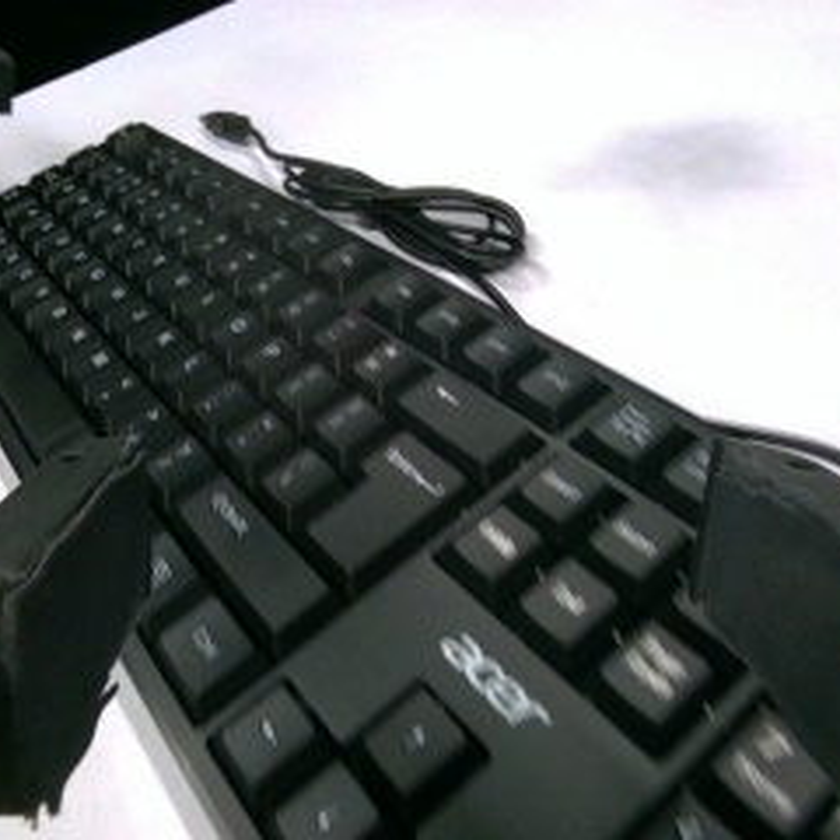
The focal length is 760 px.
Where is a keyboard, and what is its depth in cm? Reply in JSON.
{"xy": [432, 663], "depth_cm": 14.2}
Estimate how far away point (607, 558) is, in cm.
14.5
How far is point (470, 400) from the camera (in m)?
0.182
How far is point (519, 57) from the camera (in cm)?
37.2
